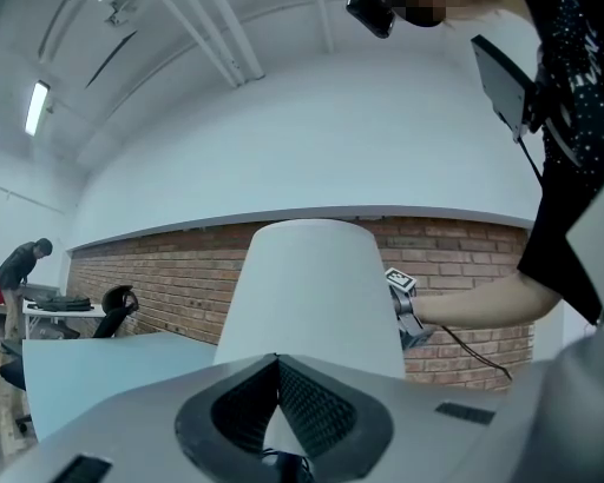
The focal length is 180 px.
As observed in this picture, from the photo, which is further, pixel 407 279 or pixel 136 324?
pixel 136 324

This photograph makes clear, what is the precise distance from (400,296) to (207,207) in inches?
38.03

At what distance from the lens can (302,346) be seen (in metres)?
0.118

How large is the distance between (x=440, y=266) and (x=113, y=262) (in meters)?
2.540

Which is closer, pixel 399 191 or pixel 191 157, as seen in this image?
pixel 399 191

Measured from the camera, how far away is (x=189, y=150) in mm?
1137

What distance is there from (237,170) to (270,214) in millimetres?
358

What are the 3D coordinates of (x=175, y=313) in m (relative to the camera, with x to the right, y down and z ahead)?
(-0.790, 0.443, 0.886)

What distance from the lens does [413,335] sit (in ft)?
0.893

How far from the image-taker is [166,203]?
100.7 centimetres

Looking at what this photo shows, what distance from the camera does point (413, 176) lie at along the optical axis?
2.407ft

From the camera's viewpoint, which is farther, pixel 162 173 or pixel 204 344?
pixel 162 173

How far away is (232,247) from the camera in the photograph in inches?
37.21

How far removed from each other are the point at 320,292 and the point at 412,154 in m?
0.930

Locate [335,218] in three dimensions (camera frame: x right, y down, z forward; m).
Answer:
(0.161, -0.111, 0.862)

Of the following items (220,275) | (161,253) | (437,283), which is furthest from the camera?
(161,253)

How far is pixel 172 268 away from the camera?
3.274 ft

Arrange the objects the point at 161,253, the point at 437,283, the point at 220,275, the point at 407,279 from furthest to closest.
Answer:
the point at 161,253
the point at 220,275
the point at 437,283
the point at 407,279

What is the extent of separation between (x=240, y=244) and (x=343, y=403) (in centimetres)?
95.8

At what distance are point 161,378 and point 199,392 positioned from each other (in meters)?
0.618

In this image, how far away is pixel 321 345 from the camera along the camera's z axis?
12.1 cm

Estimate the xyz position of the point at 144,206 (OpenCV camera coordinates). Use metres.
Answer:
(-1.202, -0.313, 1.076)

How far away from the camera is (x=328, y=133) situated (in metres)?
0.893
